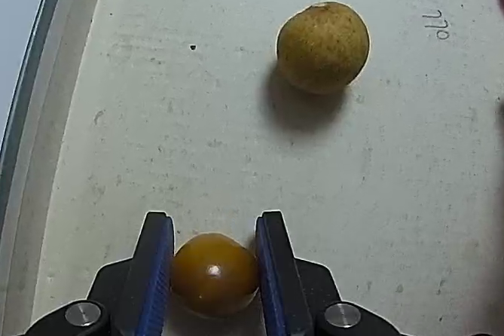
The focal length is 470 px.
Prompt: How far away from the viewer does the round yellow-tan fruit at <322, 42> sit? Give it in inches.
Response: The depth is 4.7 inches.

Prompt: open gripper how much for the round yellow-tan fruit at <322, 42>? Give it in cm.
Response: Looks like 2.8 centimeters.

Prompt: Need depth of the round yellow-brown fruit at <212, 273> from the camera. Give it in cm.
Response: It's 10.7 centimeters away.

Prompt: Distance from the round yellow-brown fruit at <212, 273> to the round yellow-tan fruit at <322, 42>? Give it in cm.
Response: Around 6.6 centimeters.

